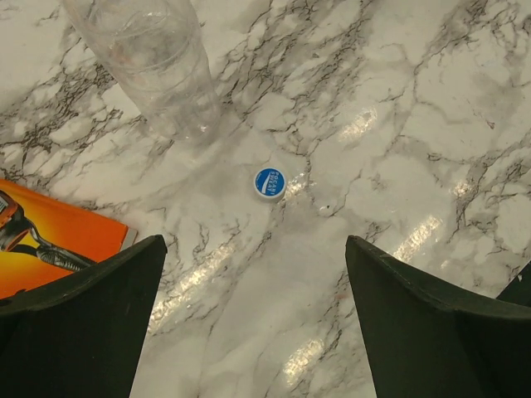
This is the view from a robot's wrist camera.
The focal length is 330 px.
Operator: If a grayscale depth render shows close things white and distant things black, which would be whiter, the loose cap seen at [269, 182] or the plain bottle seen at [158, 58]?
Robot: the plain bottle
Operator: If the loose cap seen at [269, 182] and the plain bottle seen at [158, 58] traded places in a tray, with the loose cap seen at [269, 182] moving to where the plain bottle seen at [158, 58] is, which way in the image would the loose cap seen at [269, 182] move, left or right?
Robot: left
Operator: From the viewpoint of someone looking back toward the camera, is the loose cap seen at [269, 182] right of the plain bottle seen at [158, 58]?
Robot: no
